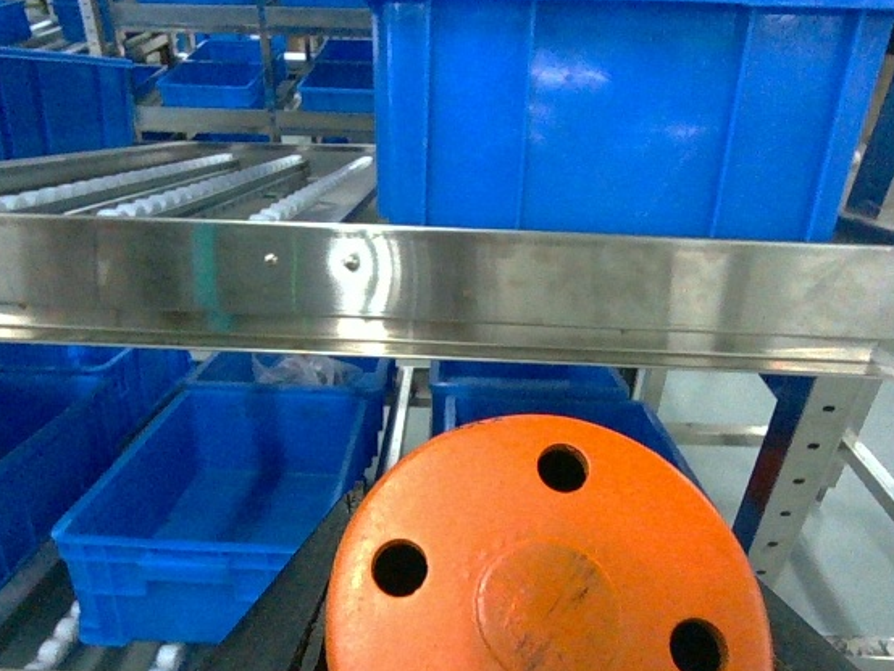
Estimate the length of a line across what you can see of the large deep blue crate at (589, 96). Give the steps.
True span ≈ 32.0 cm
Endpoints: (375, 88), (867, 108)
Span in pixels = √((867 - 375)² + (108 - 88)²) = 492 px
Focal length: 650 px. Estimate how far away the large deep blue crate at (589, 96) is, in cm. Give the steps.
Distance = focal length · true span / span in pixels = 650 · 32.0 / 492 = 42.3 cm
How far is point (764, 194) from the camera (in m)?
0.438
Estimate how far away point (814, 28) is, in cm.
39.5
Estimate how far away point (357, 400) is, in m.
1.092
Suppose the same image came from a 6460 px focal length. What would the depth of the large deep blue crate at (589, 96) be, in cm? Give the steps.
Distance = focal length · true span / span in pixels = 6460 · 32.0 / 492 = 420.2 cm
